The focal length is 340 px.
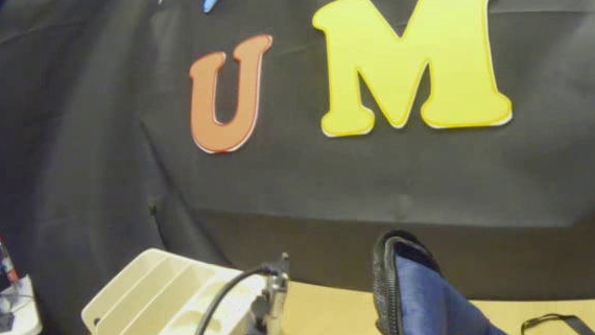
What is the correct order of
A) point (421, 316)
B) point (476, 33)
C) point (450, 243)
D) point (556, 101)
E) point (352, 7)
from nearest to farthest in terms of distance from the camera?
point (421, 316) → point (556, 101) → point (476, 33) → point (450, 243) → point (352, 7)

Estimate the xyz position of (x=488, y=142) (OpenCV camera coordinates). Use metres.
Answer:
(0.284, -0.051, 0.464)

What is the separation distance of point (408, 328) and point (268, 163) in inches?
26.27

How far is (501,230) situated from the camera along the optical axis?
0.459 m

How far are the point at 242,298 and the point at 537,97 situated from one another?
1.681 feet

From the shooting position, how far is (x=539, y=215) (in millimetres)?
418

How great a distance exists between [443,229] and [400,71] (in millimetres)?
315

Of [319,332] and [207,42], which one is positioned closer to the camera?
[319,332]

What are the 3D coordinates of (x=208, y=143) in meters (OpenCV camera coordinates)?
(-0.247, -0.078, 0.909)

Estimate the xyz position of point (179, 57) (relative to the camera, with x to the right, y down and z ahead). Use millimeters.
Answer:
(-405, -386, 988)

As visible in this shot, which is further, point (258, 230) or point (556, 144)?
point (258, 230)

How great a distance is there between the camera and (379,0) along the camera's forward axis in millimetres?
564

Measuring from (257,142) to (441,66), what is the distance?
439 millimetres

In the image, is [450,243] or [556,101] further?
[450,243]

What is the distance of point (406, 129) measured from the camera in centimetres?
55.2

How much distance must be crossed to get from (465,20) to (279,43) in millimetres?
402

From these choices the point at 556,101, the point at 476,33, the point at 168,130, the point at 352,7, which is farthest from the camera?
the point at 168,130

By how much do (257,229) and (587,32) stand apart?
803 mm

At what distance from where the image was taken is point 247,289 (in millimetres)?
405

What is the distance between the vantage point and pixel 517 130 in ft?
1.417

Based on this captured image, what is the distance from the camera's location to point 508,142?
442 millimetres

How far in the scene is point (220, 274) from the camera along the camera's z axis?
0.456 m

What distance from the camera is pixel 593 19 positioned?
1.086 ft
